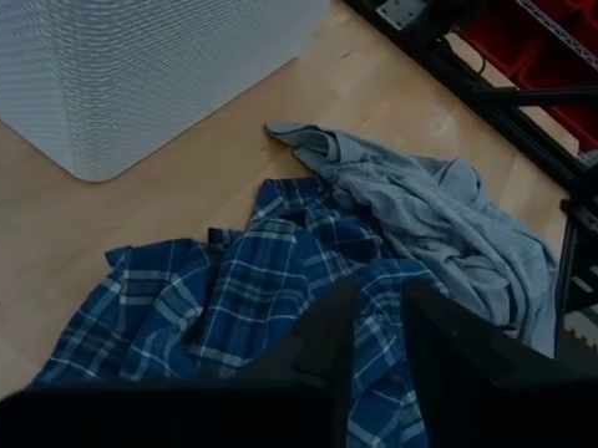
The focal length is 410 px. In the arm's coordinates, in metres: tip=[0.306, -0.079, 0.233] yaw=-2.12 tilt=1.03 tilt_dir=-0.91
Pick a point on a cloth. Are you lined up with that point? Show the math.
Cloth: pixel (446, 228)
Going straight down, the gripper lands at: (190, 417)
Error right in the picture ≈ 0.179 m
Error up in the picture ≈ 0.161 m
Picture right, in the arm's axes = (cos(yaw), sin(yaw)) = (cos(-2.12), sin(-2.12)) = (-0.522, -0.853)
Picture up, in the arm's axes = (-sin(yaw), cos(yaw)) = (0.853, -0.522)
Move = error right × picture right + error up × picture up = 0.179 × (-0.522, -0.853) + 0.161 × (0.853, -0.522) = (0.044, -0.237) m
Target = tip + move = (0.306, -0.079) + (0.044, -0.237) = (0.350, -0.316) m
Distance to move = √(0.044² + (-0.237)²) = 0.241 m
Lined up (within 0.02 m)? 0.241 ≥ 0.02, so no
